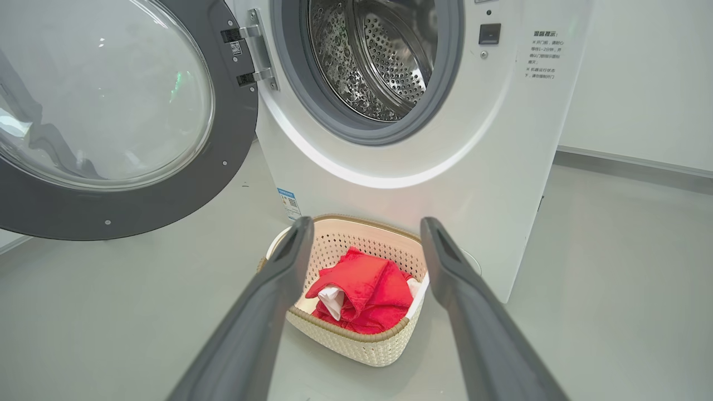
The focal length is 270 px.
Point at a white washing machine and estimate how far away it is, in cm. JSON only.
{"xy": [387, 134], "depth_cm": 44.3}
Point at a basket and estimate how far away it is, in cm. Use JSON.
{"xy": [342, 231], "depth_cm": 58.0}
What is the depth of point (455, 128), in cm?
38.2
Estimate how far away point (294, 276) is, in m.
0.088
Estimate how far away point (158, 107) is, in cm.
36.7
